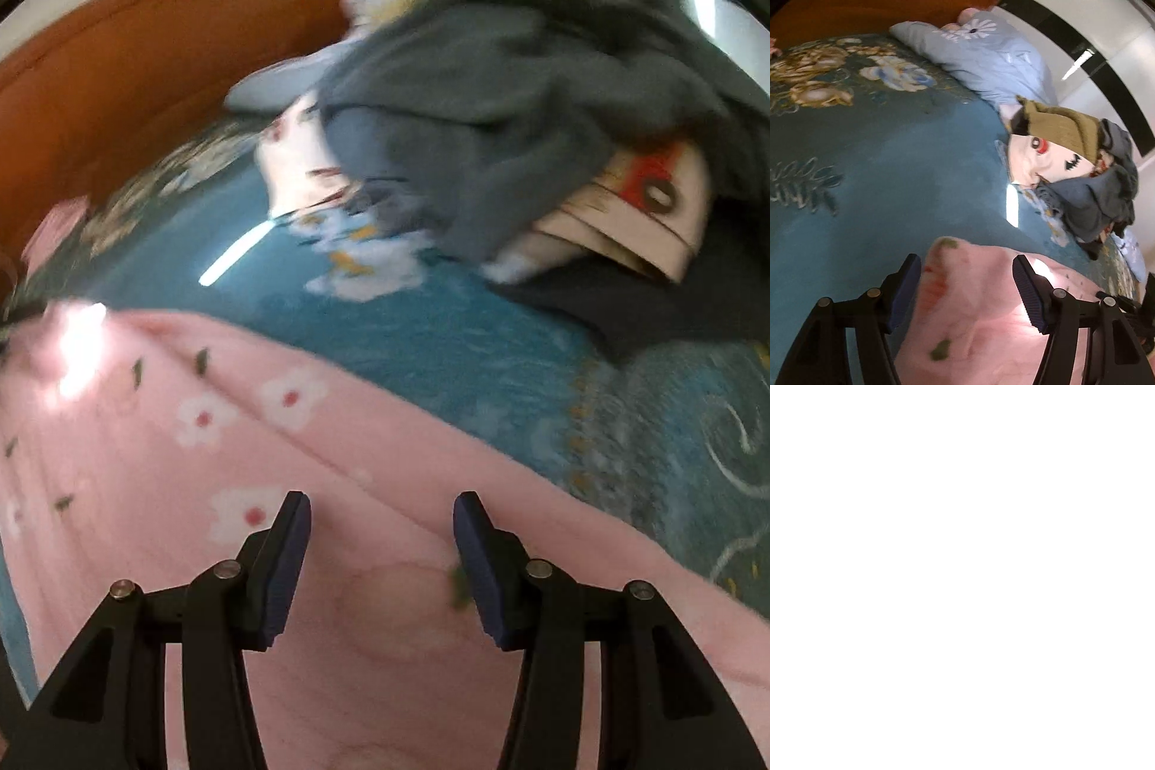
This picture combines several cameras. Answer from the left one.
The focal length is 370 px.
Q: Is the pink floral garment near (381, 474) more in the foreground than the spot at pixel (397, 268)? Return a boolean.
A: true
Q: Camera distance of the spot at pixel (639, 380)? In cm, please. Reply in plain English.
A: About 15 cm.
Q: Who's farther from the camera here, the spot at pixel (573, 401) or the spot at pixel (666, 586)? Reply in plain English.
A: The more distant is the spot at pixel (573, 401).
